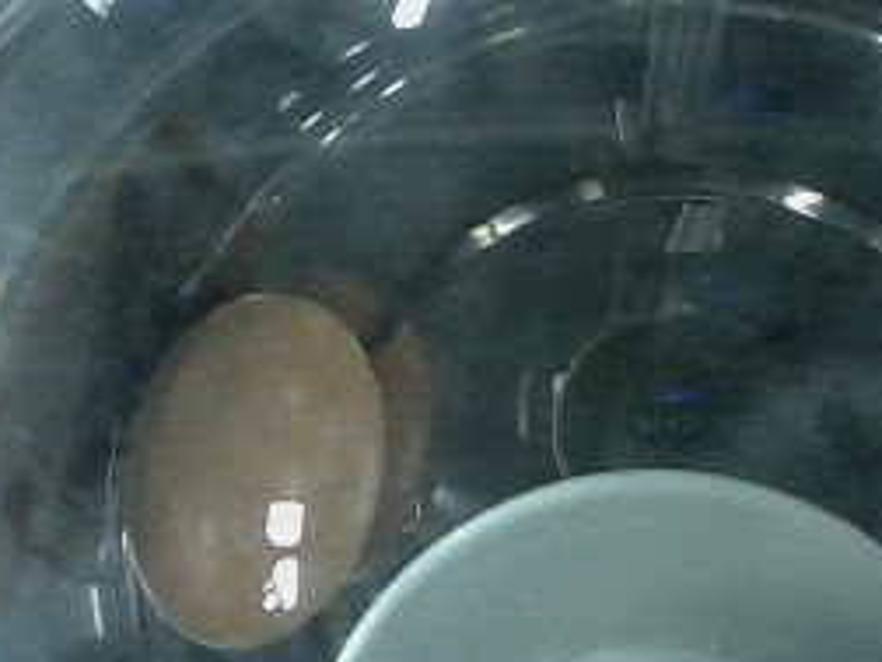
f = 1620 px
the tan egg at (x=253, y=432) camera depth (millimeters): 257
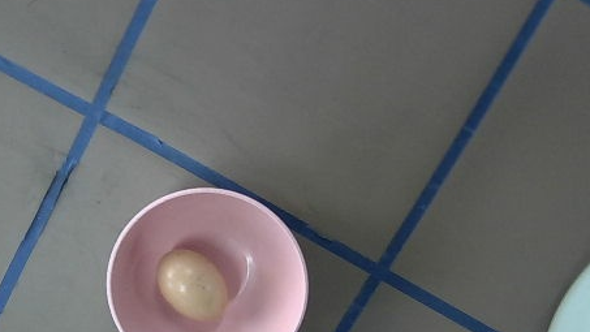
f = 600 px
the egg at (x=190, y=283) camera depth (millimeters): 424
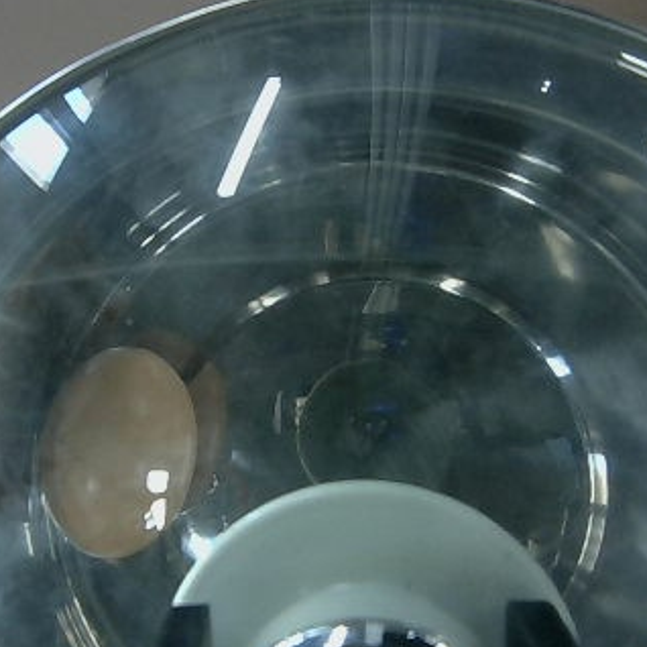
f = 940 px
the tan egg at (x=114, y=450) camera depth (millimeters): 251
